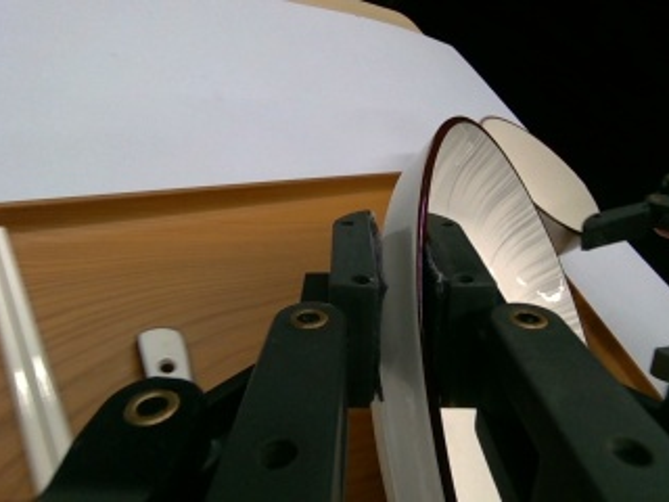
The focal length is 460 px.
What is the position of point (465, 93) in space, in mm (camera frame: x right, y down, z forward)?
(156, -188, 532)

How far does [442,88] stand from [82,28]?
356 millimetres

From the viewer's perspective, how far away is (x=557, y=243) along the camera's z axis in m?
0.286

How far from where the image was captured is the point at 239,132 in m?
0.292

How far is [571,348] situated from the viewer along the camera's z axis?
0.210ft

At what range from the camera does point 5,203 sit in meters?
0.183

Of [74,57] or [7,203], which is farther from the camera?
[74,57]

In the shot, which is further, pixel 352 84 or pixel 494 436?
pixel 352 84

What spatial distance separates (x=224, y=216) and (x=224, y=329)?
0.066m

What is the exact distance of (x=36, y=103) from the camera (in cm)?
23.4

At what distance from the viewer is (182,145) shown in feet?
0.863

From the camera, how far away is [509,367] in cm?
6.5

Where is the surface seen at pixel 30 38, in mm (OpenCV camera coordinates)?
(-166, -116, 258)

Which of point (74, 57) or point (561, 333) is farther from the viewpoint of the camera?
point (74, 57)

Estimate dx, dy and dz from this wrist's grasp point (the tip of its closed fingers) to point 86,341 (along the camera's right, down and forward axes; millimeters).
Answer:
(-109, 32, 63)

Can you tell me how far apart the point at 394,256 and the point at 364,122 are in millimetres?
299

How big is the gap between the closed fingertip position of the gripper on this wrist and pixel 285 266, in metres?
0.136

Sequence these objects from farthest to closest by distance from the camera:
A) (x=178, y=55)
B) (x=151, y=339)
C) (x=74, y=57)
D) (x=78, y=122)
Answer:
(x=178, y=55)
(x=74, y=57)
(x=78, y=122)
(x=151, y=339)

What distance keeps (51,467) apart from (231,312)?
0.085m

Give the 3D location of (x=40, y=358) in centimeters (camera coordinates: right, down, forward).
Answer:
(-10.1, 3.7, 16.2)

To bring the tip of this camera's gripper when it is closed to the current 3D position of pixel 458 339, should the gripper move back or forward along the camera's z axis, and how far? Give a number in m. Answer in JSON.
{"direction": "back", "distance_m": 0.031}

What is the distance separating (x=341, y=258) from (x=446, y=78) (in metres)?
0.504

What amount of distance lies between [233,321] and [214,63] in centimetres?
20.4

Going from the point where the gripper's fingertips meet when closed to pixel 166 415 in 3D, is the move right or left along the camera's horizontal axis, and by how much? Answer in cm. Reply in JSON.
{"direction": "left", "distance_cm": 3.9}

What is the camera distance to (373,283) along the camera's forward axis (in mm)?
81

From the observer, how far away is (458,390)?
0.270 feet

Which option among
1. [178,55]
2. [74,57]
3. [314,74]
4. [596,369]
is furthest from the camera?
[314,74]
